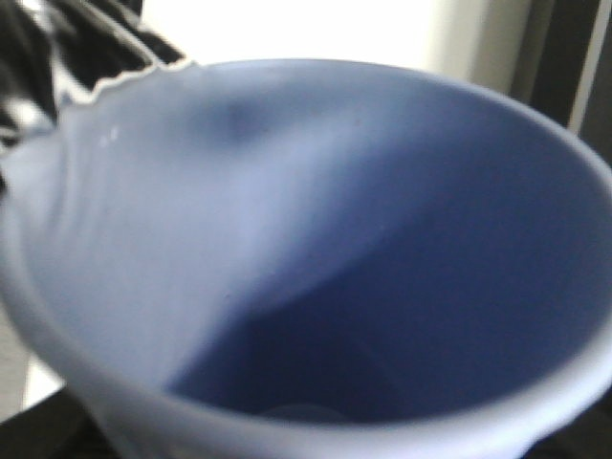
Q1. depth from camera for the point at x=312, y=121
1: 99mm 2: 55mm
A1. 1

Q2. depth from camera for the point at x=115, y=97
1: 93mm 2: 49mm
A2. 1

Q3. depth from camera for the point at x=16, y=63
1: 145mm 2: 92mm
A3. 2

